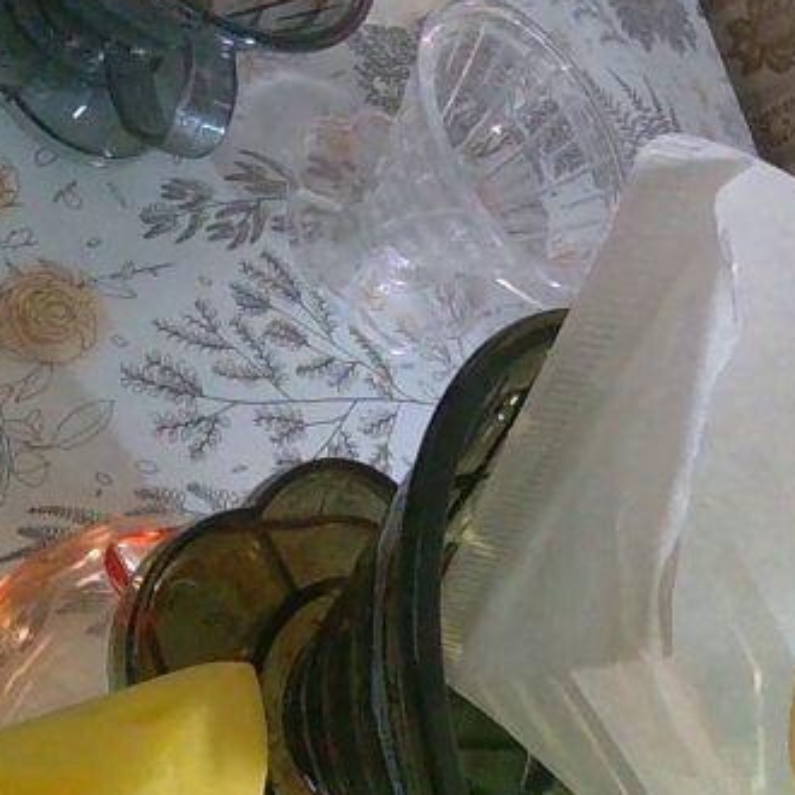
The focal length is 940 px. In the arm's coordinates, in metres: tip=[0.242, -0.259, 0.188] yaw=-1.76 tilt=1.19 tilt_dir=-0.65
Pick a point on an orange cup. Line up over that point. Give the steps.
Orange cup: pixel (22, 622)
Spot straight below the gripper: (524, 702)
Offset right in the image ≈ 0.012 m (as if seen from straight overhead; perspective puts the point's pixel left of the landing spot)
Offset up in the image ≈ 0.040 m
Image right, in the arm's axes = (cos(yaw), sin(yaw)) = (cos(-1.76), sin(-1.76)) = (-0.188, -0.982)
Image up, in the arm's axes = (-sin(yaw), cos(yaw)) = (0.982, -0.188)
Move = offset right × image right + offset up × image up = 0.012 × (-0.188, -0.982) + 0.040 × (0.982, -0.188) = (0.037, -0.019) m
Target = tip + move = (0.242, -0.259) + (0.037, -0.019) = (0.279, -0.278) m
Length of the move = √(0.037² + (-0.019)²) = 0.042 m
Lined up already (within 0.02 m)? 0.042 ≥ 0.02, so no
